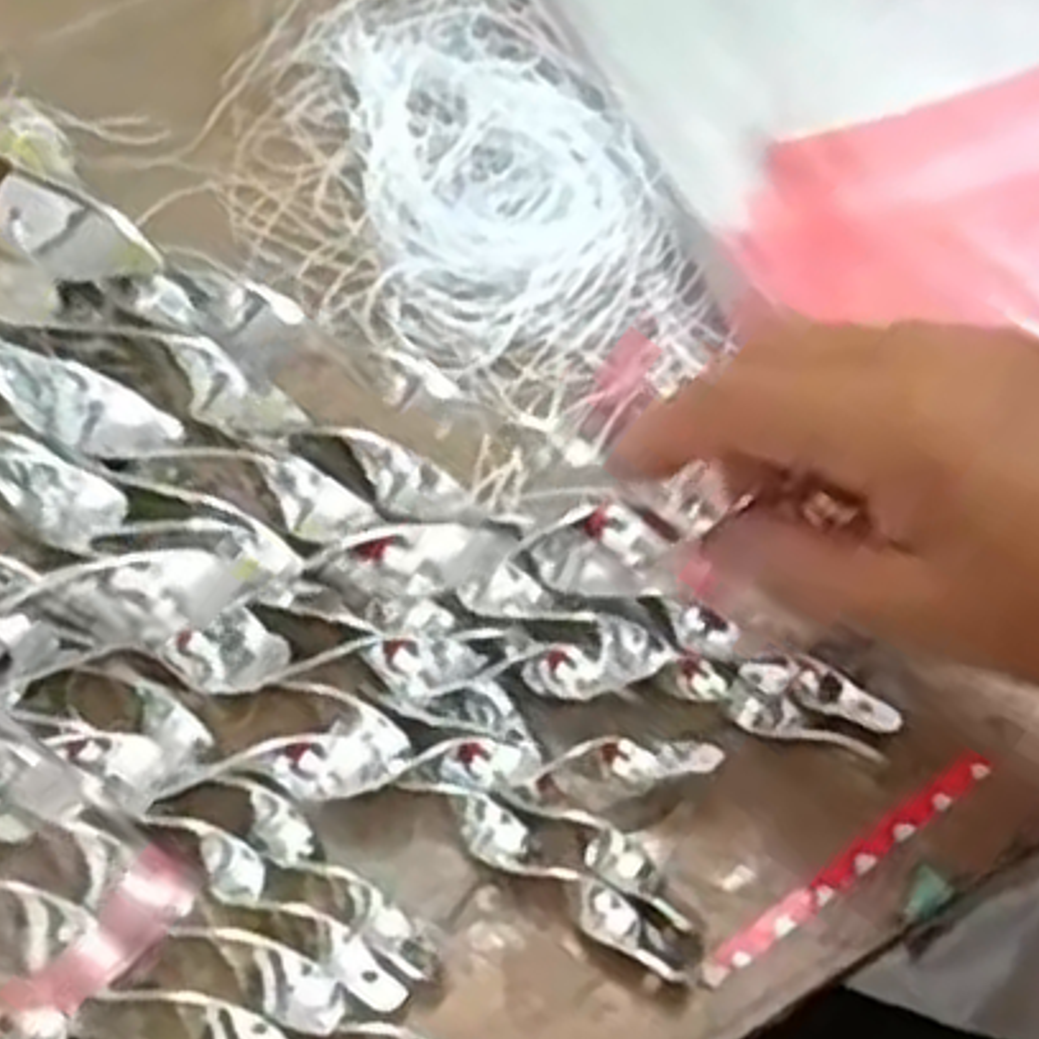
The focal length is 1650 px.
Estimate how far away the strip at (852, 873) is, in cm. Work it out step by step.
Edges: (703, 981), (985, 760)
Physical size ≈ 8.5 cm
Size in the image = sqrt((985 - 703)^2 + (981 - 760)^2) = 358 px
Distance from the camera = focal length * physical size / size in the image = 1650 * 8.5 / 358 = 39.2 cm
